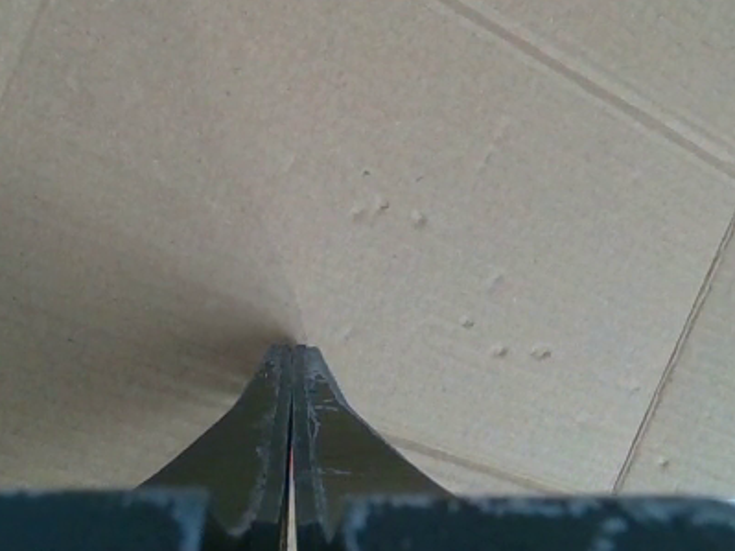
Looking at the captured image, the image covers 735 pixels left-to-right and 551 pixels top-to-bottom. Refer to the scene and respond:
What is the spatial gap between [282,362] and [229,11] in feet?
0.22

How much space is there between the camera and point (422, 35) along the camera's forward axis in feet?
0.49

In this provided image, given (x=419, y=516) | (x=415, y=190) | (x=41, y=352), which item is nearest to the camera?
(x=419, y=516)

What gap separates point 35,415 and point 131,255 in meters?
0.04

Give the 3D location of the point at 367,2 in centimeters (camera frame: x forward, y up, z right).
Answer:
(14.5, 5.4, 0.0)

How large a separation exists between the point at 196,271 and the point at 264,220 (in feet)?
0.06

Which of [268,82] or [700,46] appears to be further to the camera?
[700,46]

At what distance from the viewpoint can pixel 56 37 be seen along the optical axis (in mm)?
123

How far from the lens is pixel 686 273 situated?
7.39 inches

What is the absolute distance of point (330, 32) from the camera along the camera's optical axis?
143 millimetres

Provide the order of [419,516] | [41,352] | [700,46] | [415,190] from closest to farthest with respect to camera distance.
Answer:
[419,516], [41,352], [415,190], [700,46]

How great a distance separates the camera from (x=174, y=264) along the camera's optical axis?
0.14 m

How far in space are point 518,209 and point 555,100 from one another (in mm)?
26

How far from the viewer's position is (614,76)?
0.558 ft

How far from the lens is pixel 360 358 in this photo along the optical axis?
157 millimetres

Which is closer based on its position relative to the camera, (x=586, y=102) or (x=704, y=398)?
(x=586, y=102)

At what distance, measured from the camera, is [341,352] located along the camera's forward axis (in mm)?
155

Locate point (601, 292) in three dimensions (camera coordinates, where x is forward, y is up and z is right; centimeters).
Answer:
(17.9, -0.4, 5.6)

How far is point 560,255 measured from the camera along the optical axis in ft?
0.57

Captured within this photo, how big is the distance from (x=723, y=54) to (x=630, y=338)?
0.237 feet

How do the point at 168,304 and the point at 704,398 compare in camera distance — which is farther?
the point at 704,398

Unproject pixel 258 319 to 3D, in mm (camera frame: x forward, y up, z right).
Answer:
(147, -10, -23)

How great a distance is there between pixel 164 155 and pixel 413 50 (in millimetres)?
56
